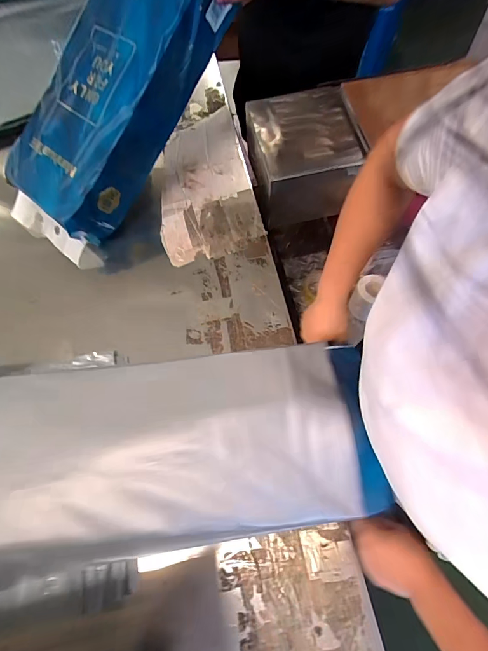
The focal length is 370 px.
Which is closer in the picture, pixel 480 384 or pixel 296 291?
pixel 480 384

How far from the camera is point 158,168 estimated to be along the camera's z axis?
2.713 ft

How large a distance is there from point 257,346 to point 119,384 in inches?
9.77

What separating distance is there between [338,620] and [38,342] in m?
0.628

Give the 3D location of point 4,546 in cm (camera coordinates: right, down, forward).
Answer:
(-29.0, 26.7, 44.6)

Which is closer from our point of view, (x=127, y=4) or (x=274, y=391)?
(x=274, y=391)

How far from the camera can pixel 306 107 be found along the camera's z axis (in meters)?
0.771

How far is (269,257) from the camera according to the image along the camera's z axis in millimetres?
737

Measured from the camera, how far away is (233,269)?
72.4 cm

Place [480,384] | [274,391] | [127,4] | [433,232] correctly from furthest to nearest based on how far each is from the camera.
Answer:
[127,4] → [274,391] → [433,232] → [480,384]

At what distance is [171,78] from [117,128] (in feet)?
0.419

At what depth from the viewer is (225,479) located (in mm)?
457

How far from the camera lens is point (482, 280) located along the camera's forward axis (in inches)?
9.93

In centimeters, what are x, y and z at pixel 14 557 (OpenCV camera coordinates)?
(-28.2, 28.4, 45.3)

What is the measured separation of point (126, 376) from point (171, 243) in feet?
1.045

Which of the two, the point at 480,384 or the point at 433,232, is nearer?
the point at 480,384

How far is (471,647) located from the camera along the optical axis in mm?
366

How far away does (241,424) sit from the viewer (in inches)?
18.97

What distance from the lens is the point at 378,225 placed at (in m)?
0.465

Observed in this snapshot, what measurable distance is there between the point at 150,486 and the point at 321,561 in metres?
0.274

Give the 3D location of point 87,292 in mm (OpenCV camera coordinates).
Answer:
(-294, -63, 693)

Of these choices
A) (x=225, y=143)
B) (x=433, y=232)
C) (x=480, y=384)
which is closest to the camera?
(x=480, y=384)

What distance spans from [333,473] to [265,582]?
0.204m
